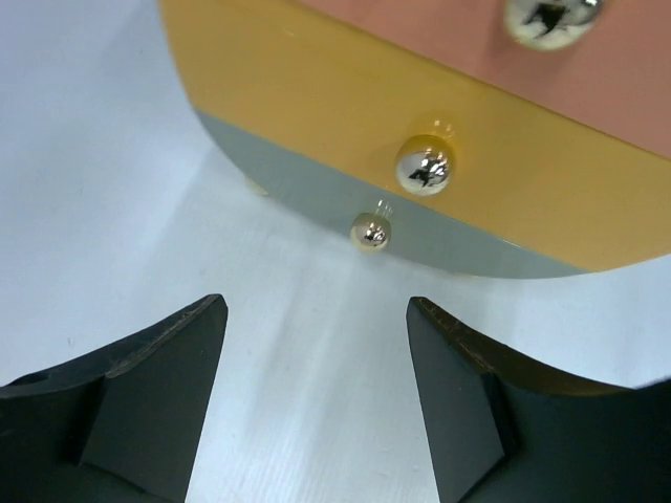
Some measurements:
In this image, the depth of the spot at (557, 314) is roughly 0.295 metres.
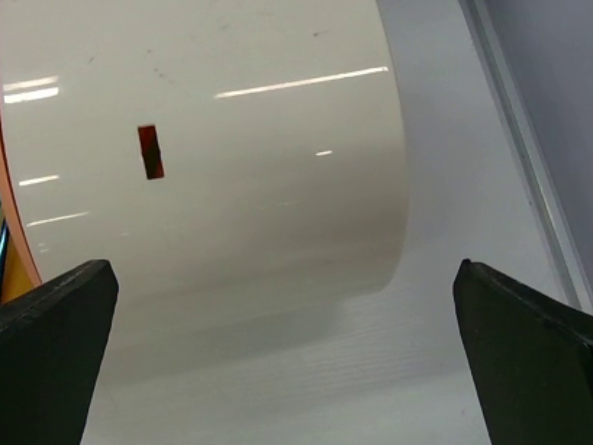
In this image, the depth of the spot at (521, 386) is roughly 0.109 metres.
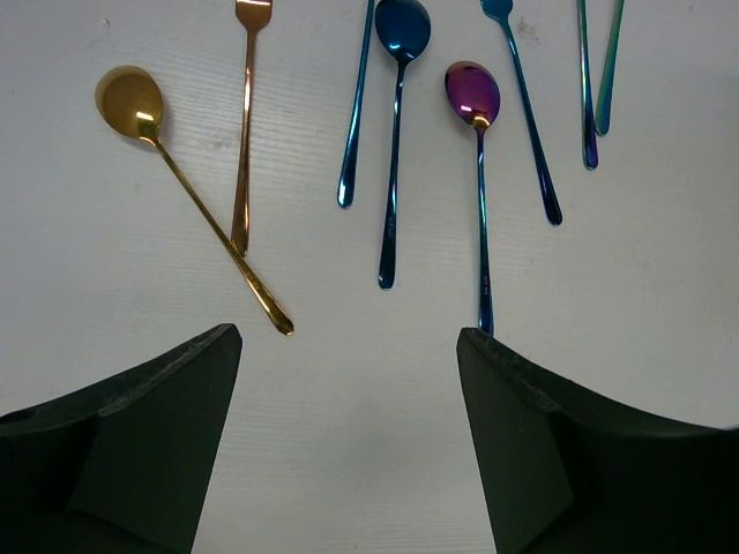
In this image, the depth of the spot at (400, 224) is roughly 0.323 metres.
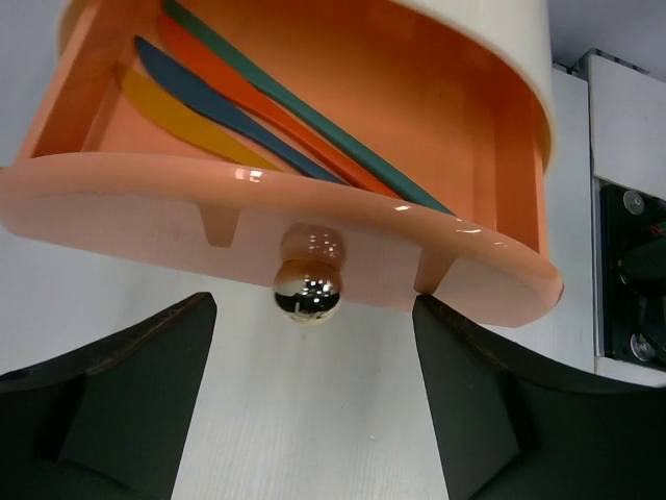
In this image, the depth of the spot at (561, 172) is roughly 0.449 metres.
